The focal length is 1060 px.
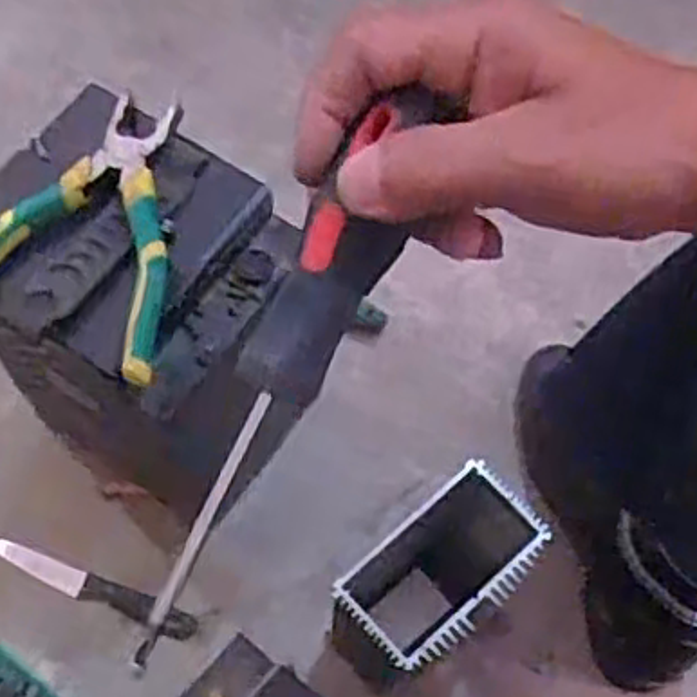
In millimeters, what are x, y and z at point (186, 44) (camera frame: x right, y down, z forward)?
(-155, -290, 1031)

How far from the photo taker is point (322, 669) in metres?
0.778

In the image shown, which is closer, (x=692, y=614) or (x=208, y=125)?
(x=692, y=614)

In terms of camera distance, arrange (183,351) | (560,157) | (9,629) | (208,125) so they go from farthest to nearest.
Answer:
(208,125)
(9,629)
(183,351)
(560,157)

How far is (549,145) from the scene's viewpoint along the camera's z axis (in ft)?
1.007

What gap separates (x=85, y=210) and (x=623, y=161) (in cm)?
39.1

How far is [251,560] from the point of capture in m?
0.817

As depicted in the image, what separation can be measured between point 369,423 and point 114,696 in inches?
11.35

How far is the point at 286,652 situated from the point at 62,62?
58.5cm

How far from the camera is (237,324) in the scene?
0.642 meters

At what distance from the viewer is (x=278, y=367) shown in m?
0.333

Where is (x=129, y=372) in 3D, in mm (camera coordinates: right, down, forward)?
(-117, 13, 565)

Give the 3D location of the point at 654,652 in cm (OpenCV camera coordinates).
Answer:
(21.9, 21.8, 75.6)

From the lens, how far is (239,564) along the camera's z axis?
0.815 meters

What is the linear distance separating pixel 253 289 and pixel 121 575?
0.936 feet

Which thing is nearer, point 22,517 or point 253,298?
point 253,298

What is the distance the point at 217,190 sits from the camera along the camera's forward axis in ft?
2.111

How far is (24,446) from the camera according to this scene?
0.846 meters

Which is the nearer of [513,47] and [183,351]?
[513,47]

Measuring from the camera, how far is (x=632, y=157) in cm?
31.2

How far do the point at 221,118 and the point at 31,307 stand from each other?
46.9 centimetres

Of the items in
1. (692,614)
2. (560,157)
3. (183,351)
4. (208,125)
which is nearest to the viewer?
(560,157)

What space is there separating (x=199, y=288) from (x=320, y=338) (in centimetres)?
31.2
